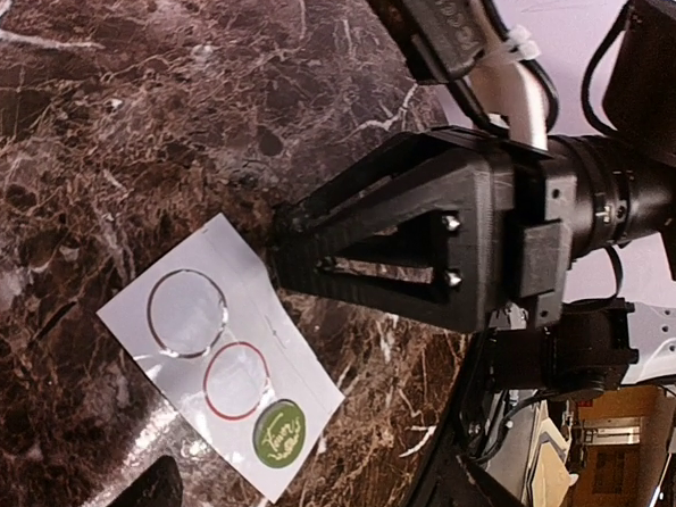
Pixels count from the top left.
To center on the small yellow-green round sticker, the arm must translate left.
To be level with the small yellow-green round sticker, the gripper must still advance 6.1 centimetres.
